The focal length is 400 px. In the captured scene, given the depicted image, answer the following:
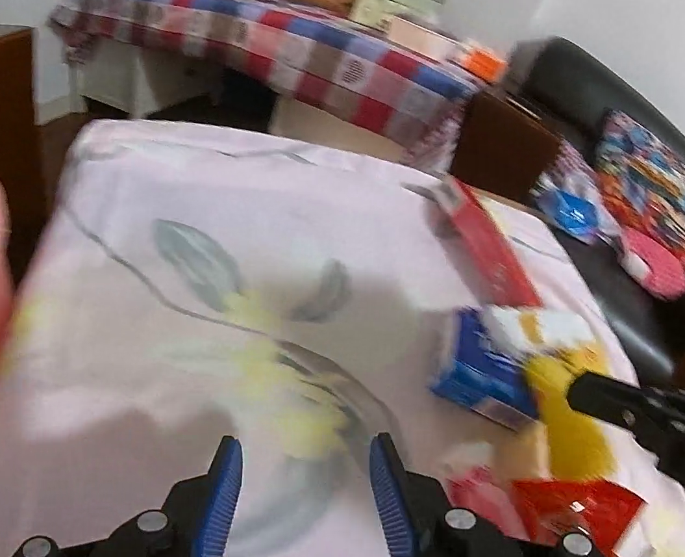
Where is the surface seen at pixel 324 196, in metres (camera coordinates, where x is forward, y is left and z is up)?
(0.320, 0.013, 0.067)

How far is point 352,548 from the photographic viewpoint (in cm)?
14.8

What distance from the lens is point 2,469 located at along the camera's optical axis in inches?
4.22

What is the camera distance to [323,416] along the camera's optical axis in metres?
0.192

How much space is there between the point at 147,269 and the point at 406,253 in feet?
0.618

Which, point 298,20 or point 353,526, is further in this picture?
point 298,20

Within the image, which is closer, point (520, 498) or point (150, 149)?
point (520, 498)

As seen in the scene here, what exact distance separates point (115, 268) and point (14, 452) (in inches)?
4.76

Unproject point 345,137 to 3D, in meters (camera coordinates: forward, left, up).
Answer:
(0.921, -0.011, 0.340)

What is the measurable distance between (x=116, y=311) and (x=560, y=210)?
0.828m

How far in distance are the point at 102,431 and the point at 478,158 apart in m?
0.757

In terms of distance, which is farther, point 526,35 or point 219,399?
point 526,35

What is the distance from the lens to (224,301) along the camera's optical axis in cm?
22.1

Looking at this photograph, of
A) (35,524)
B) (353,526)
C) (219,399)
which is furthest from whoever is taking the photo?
(219,399)

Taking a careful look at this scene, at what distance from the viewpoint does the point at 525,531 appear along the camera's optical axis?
0.545 feet

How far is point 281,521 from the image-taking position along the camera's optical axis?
0.147 m

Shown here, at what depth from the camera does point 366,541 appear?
0.152m

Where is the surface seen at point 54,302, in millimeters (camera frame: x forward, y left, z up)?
(174, 153, -7)

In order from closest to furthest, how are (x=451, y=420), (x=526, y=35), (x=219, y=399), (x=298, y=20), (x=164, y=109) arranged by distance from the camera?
(x=219, y=399), (x=451, y=420), (x=298, y=20), (x=526, y=35), (x=164, y=109)

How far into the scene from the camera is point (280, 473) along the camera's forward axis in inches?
6.42

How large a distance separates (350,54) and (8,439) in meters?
0.855

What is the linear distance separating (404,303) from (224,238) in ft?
0.420

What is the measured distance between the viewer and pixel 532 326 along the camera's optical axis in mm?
234
